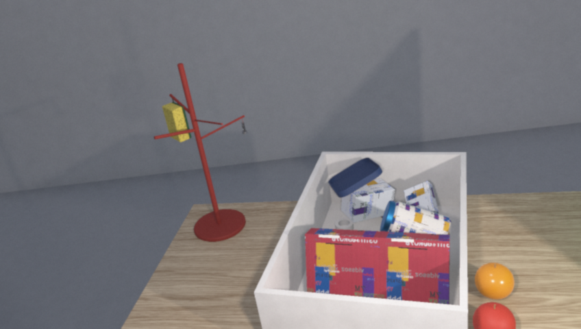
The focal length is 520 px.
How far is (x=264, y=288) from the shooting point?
3.395 feet

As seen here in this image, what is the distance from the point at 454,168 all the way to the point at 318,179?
0.373 meters

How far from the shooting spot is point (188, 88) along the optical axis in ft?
4.455

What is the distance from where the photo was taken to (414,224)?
1.146 meters

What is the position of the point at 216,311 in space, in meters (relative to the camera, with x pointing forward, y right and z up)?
(1.244, -0.177, -0.351)

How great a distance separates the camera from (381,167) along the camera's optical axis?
1484mm

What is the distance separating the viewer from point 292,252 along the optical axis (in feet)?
4.016

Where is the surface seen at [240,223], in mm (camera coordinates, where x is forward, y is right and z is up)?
(1539, -149, -175)

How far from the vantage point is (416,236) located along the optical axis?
1081 mm

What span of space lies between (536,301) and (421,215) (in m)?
0.305

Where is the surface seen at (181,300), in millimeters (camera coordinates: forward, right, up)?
(1297, -272, -338)

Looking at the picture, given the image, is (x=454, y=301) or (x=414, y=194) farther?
(x=414, y=194)

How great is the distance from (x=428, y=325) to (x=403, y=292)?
5.59 inches

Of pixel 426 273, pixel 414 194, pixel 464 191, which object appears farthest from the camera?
pixel 414 194

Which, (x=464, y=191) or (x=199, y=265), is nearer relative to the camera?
(x=464, y=191)

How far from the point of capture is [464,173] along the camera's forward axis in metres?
1.310

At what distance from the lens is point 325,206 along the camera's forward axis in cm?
152.1

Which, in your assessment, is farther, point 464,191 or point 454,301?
point 464,191

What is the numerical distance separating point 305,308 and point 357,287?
0.507ft

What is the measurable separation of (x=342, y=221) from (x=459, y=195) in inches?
13.19

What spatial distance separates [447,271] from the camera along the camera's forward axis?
1.051 meters

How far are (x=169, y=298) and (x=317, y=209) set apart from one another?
451mm

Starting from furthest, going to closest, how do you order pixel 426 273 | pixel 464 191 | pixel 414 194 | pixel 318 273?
1. pixel 414 194
2. pixel 464 191
3. pixel 318 273
4. pixel 426 273
